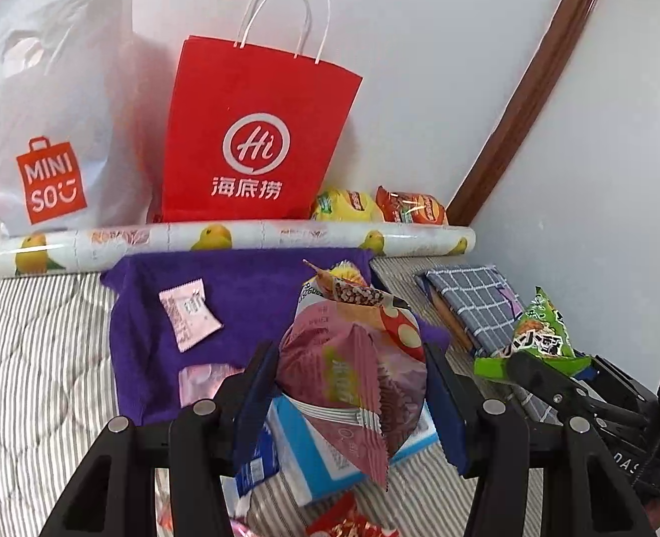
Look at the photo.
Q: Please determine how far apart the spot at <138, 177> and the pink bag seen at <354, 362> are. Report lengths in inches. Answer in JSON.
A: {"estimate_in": 14.6}
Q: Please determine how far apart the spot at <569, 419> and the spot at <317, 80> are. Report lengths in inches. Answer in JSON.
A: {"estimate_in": 15.0}
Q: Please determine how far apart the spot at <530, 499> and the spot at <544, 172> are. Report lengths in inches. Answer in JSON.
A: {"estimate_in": 25.9}
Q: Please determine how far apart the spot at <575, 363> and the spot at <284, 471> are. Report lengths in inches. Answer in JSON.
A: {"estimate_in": 9.4}
